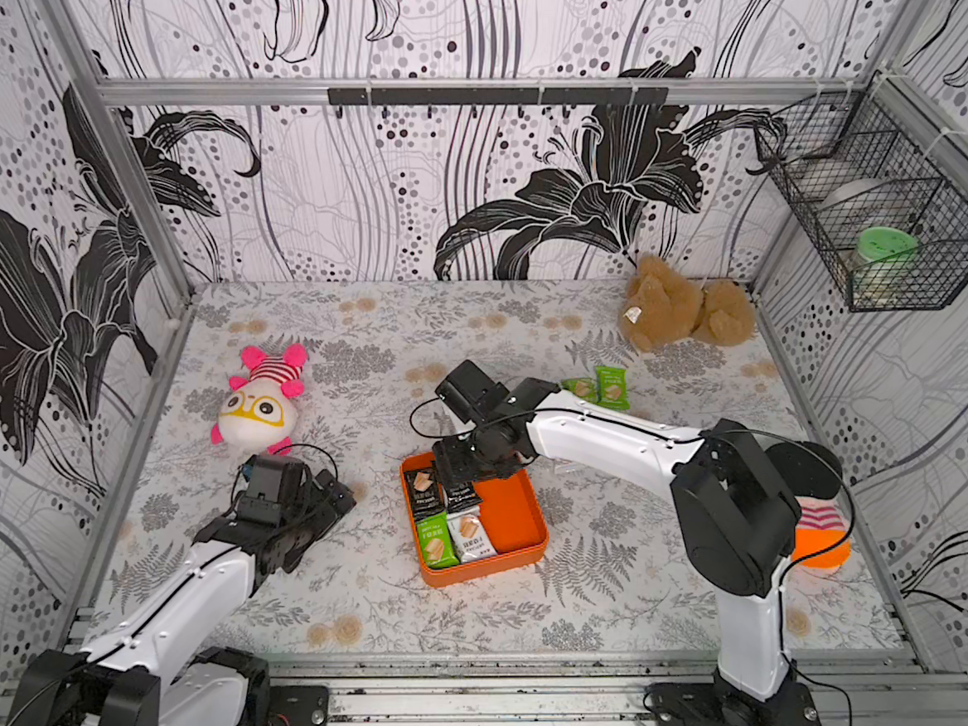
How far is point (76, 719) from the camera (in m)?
0.45
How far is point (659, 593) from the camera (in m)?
0.85
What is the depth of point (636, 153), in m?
1.06
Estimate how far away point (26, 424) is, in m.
0.81
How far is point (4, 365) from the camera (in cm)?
77.0
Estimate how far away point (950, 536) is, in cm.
81.0
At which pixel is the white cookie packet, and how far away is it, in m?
(473, 542), 0.870 m
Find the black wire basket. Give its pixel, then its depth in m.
(899, 224), 0.831 m
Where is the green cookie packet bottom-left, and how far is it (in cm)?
(438, 542), 86.8 cm
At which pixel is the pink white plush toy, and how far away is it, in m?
(258, 410), 0.961 m
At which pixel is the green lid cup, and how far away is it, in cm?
(882, 259), 73.0 cm
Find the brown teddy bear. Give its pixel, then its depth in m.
(664, 309), 1.069 m
